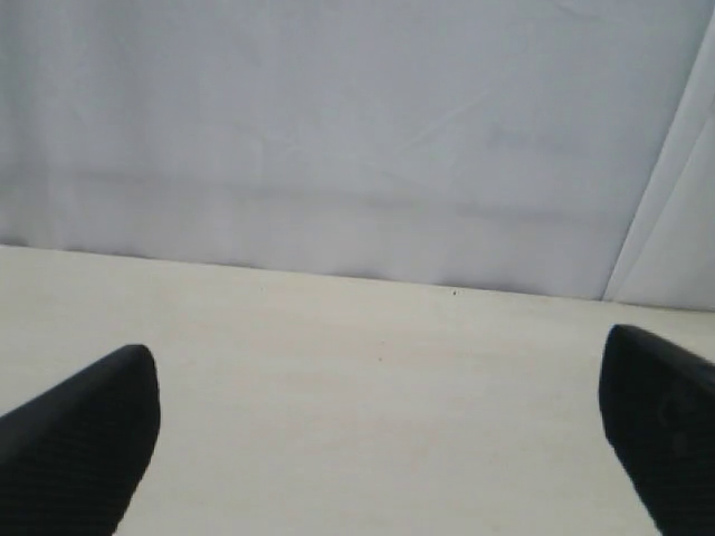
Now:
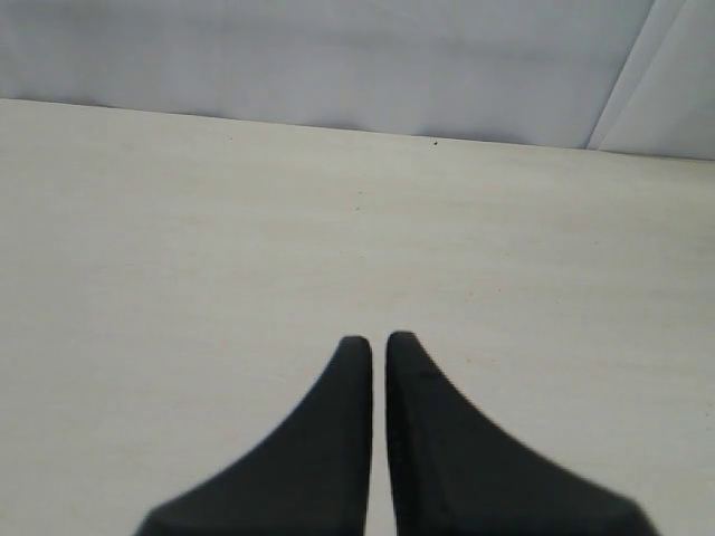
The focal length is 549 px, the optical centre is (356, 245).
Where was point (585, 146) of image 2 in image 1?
[601, 298]
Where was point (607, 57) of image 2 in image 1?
[613, 217]
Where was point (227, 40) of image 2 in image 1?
[262, 200]
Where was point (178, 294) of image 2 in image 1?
[202, 450]
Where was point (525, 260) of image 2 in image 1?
[549, 418]
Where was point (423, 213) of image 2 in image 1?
[444, 366]
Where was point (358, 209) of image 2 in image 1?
[380, 360]
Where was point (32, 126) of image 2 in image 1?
[80, 277]
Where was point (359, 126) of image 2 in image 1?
[381, 276]
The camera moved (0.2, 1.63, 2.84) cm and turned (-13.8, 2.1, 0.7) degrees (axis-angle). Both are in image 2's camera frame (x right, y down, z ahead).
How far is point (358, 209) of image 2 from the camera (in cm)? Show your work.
Same point in image 1: (380, 360)
Lens distortion: small
Corrected for the turn = (380, 360) rotated by (13.8, -2.1, -0.7) degrees = (360, 226)
Disparity in y = 226 − 209 = 17 px
Pixels from centre = 226 − 245 = -19 px
Depth = (focal length × move down − pixels from centre × move ahead) / disparity = (549 × 1.63 − (-19) × 2.84) / 17 = (894.87 − (-53.96)) / 17 = 948.83 / 17 = 55.8 cm
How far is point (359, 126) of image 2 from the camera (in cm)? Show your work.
Same point in image 1: (381, 276)
Lens distortion: small
Corrected for the turn = (381, 276) rotated by (13.8, -2.1, -0.7) degrees = (361, 142)
Disparity in y = 142 − 126 = 16 px
Pixels from centre = 142 − 245 = -103 px
Depth = (focal length × move down − pixels from centre × move ahead) / disparity = (549 × 1.63 − (-103) × 2.84) / 16 = (894.87 − (-292.52)) / 16 = 1187.39 / 16 = 74.2 cm
